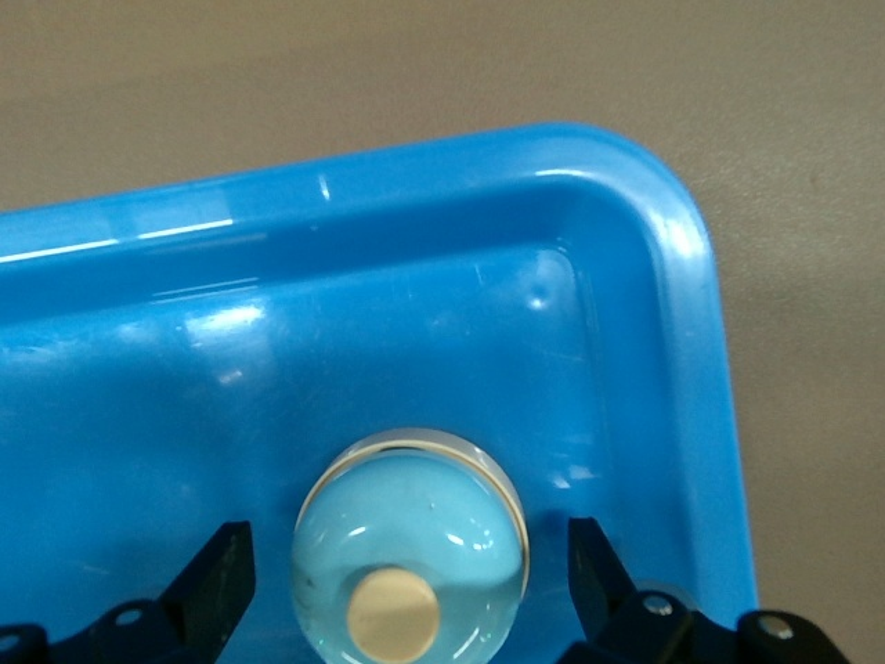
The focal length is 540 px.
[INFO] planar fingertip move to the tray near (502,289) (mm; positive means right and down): (+27, -73)
